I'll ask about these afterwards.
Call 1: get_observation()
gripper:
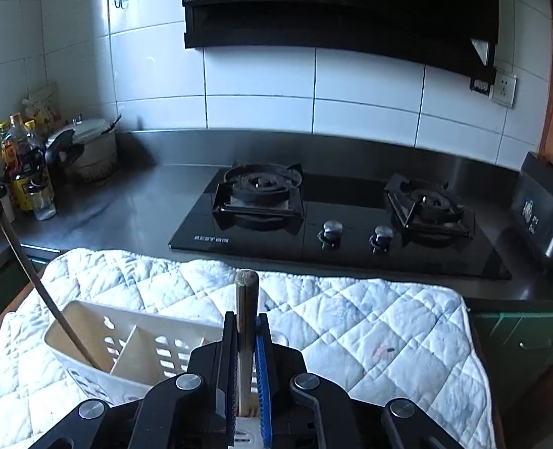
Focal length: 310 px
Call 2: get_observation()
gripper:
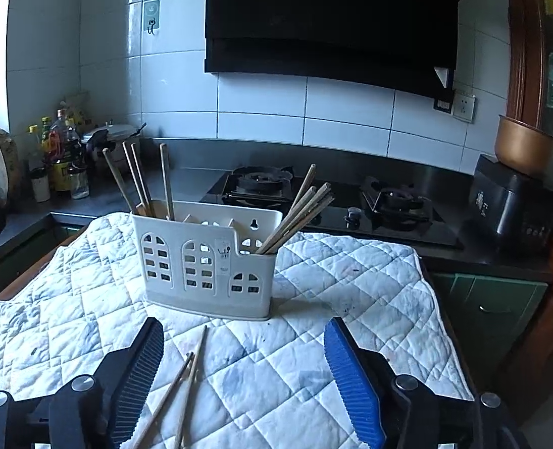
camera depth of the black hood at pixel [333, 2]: 82.8 cm.
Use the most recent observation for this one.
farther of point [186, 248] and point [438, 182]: Point [438, 182].
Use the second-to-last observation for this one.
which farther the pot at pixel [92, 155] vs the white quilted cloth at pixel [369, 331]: The pot.
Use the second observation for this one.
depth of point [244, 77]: 105.5 cm.
